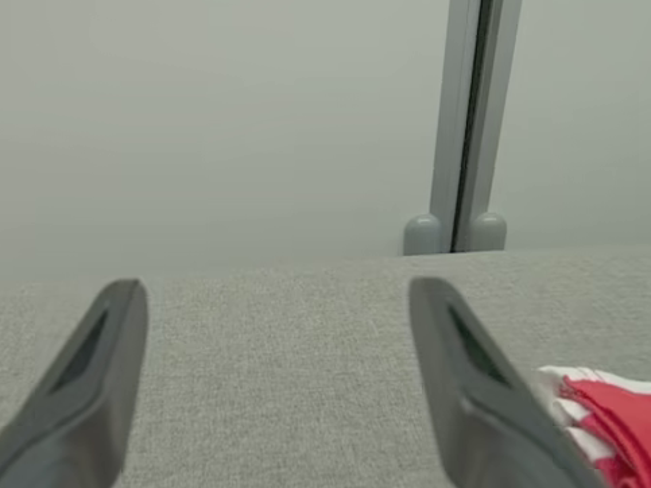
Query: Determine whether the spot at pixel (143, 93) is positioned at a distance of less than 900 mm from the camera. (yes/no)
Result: Yes.
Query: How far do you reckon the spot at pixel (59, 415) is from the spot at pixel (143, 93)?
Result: ~609 mm
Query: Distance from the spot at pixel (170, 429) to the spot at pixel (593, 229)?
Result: Roughly 640 mm.
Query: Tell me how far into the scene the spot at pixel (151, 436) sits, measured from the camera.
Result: I'd estimate 254 mm.
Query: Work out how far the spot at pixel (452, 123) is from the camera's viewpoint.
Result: The camera is 698 mm from the spot at pixel (452, 123).
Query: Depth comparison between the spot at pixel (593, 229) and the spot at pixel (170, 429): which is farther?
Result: The spot at pixel (593, 229) is the more distant one.
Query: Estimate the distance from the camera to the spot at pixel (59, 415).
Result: Looks like 72 mm.
